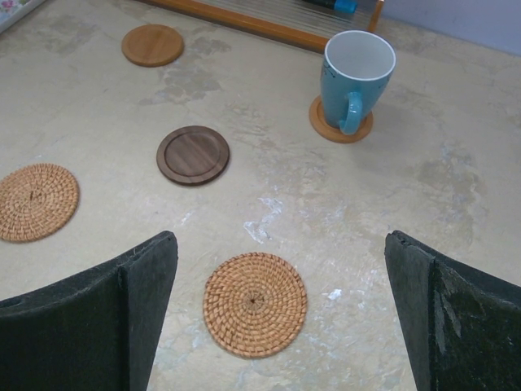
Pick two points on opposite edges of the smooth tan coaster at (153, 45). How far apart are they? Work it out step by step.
Actual size ≈ 9.3 cm
Edges: (121, 45), (184, 45)
Apparent size = 184 − 121 = 63 px
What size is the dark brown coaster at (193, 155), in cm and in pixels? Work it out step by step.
Actual size ≈ 9.1 cm
Edges: (156, 155), (229, 155)
Apparent size = 229 − 156 = 73 px
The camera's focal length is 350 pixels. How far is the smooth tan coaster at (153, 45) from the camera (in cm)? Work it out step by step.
Distance from the camera = focal length × actual size ÷ apparent size = 350 × 9.3 ÷ 63 = 51.7 cm
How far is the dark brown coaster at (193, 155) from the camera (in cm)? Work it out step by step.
Distance from the camera = focal length × actual size ÷ apparent size = 350 × 9.1 ÷ 73 = 43.6 cm
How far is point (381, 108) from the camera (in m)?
0.510
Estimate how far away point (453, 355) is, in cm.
9.0
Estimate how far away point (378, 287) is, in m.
0.385
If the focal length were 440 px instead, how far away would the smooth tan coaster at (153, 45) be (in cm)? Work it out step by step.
Distance from the camera = focal length × actual size ÷ apparent size = 440 × 9.3 ÷ 63 = 65.0 cm
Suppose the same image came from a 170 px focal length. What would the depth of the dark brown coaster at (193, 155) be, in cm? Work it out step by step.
Distance from the camera = focal length × actual size ÷ apparent size = 170 × 9.1 ÷ 73 = 21.2 cm
